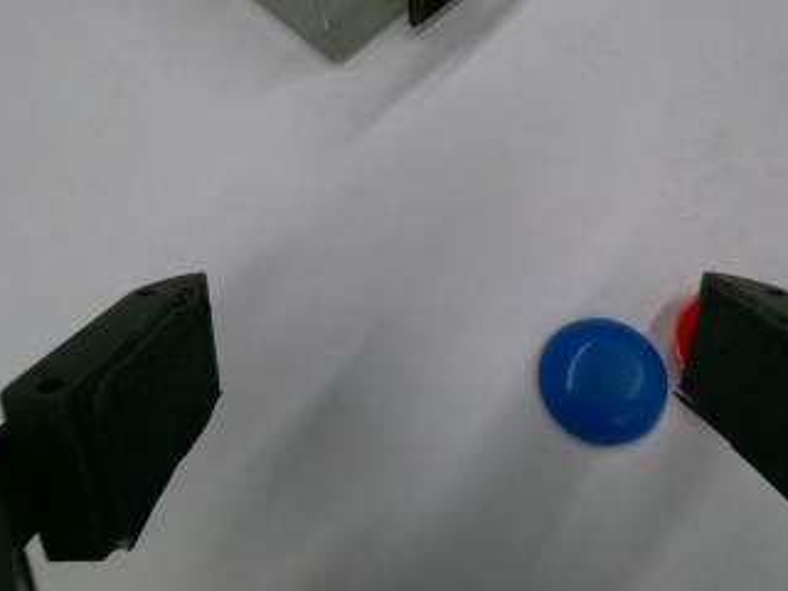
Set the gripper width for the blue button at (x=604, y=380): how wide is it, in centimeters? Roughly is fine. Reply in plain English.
For the blue button at (x=604, y=380), the width is 3 cm.
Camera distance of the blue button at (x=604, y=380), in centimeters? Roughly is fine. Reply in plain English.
The distance between the lens and the blue button at (x=604, y=380) is 12 cm.
